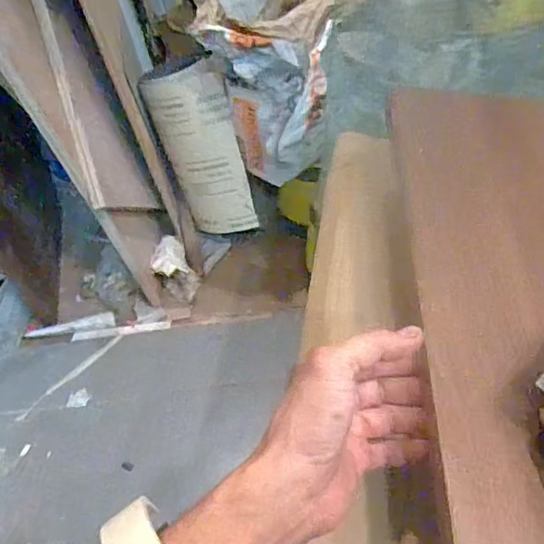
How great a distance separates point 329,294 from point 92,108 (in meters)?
0.62

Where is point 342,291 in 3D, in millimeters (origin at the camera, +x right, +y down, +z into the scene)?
(63, 17, 495)

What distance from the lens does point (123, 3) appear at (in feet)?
3.93

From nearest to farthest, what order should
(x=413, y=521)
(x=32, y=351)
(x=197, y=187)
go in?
(x=413, y=521), (x=32, y=351), (x=197, y=187)

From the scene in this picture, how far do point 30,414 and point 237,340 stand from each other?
14.48 inches

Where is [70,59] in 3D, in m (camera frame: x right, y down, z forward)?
(-0.321, -0.339, 0.881)

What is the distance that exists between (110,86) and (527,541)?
915mm

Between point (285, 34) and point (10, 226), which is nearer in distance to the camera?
point (285, 34)

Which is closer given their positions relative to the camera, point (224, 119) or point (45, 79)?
point (45, 79)

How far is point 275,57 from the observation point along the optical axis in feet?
2.84

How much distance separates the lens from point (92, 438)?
2.940 ft

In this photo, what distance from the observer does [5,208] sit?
103.0cm

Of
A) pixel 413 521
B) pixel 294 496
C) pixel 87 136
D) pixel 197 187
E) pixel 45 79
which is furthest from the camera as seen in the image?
pixel 197 187

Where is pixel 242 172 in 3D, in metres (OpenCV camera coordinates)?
(-0.059, -0.196, 1.097)

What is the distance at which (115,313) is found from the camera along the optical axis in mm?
1092

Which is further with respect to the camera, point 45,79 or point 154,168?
point 154,168

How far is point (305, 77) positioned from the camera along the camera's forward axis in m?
0.88

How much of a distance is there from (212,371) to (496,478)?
0.72 meters

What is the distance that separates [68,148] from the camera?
84.2 centimetres

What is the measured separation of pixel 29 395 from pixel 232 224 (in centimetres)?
48.8

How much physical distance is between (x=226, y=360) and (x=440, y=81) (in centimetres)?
76.0

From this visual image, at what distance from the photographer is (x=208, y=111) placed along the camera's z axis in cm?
106.2

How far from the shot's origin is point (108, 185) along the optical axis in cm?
95.9
